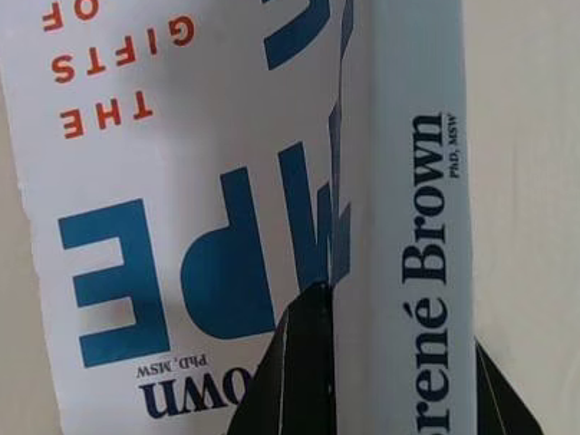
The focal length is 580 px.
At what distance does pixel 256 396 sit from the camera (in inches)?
2.93

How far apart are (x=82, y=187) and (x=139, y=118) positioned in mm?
23

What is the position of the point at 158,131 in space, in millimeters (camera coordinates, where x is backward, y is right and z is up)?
(-141, -31, 21)

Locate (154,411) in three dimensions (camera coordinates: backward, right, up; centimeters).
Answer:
(-13.6, -3.1, -4.5)

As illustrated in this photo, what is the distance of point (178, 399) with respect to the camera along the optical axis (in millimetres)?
134

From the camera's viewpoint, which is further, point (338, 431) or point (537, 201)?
point (537, 201)

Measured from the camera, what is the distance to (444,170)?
0.209 feet

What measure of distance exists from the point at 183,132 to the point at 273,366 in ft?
0.254

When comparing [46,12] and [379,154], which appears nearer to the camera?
[379,154]

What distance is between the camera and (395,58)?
65mm

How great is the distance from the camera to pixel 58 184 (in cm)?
15.1

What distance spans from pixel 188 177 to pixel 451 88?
0.278ft

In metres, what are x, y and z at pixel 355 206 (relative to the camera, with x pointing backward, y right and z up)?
(-0.068, 0.008, 0.001)

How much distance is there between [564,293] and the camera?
0.483 feet

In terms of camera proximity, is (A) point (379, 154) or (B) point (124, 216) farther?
(B) point (124, 216)

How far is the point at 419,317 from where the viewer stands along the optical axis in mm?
61

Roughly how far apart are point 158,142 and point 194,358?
52 mm

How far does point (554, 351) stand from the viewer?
144 millimetres

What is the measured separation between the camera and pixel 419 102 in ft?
0.212

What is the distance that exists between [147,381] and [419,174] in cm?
9.8

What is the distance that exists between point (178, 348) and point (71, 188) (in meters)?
0.050
